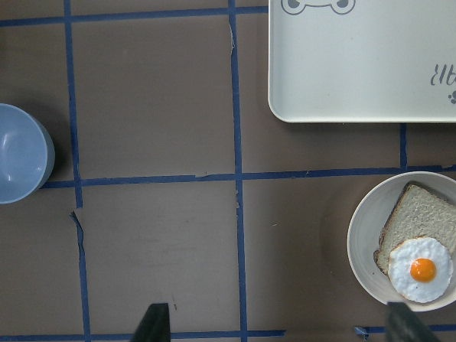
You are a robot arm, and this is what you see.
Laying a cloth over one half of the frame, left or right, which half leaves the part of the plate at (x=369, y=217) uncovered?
left
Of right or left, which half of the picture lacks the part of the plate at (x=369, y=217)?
left
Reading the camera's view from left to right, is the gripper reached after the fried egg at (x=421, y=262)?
no
